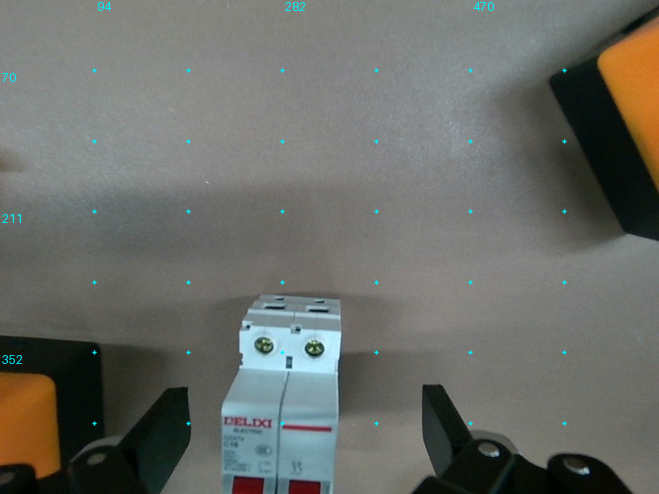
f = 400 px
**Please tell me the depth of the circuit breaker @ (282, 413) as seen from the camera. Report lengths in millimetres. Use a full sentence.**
The range from the camera to the circuit breaker @ (282, 413) is 122 mm.

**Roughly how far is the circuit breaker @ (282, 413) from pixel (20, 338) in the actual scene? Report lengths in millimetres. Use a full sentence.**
The straight-line distance between the circuit breaker @ (282, 413) and pixel (20, 338) is 146 mm.

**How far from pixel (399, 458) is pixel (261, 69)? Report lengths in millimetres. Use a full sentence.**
Measured point to point, pixel (261, 69) and pixel (399, 458) are 190 mm apart.

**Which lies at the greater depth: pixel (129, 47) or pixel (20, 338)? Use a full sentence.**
Of pixel (129, 47) and pixel (20, 338), the one farther from the camera is pixel (20, 338).

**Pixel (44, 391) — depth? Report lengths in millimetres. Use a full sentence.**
Pixel (44, 391) sits 151 mm from the camera.

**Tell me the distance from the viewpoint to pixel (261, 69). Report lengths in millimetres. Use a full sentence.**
The z-distance from the camera to pixel (261, 69) is 162 mm.

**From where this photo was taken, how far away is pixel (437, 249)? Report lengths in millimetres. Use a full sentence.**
The camera is separated from pixel (437, 249) by 175 mm.

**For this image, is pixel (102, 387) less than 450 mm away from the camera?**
yes

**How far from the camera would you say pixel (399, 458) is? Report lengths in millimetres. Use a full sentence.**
From where the picture was taken, pixel (399, 458) is about 195 mm away.

